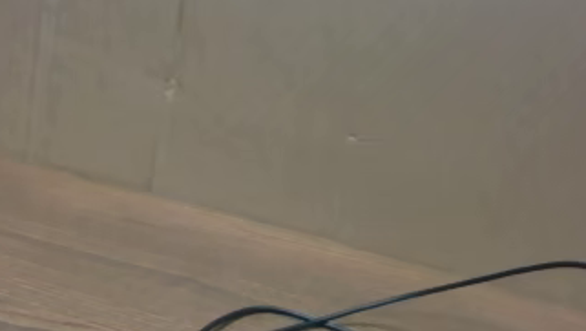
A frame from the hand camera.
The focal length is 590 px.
From this vantage point, how far off is the surface at column 282, row 191?
(A) 389 mm
(B) 633 mm
B
From this vantage point, how far off is the cardboard wall @ column 389, row 66?
(A) 1426 mm
(B) 921 mm
(C) 594 mm
(D) 2210 mm
C
From this vantage point, how far off is the surface at column 174, row 39?
(A) 601 mm
(B) 976 mm
(C) 371 mm
A
From this vantage point, how far off is the surface at column 214, row 163?
(A) 134 mm
(B) 630 mm
(C) 290 mm
(D) 1365 mm
B
From this vantage point, how far off is the surface at column 181, row 236?
(A) 559 mm
(B) 811 mm
A
From this vantage point, how far off is the surface at column 554, row 304?
(A) 181 mm
(B) 1168 mm
(C) 337 mm
(D) 627 mm
D
Could you tell me how far apart the cardboard wall @ column 389, row 66 and the surface at column 181, row 236 really are?
(A) 259 mm
(B) 537 mm
A
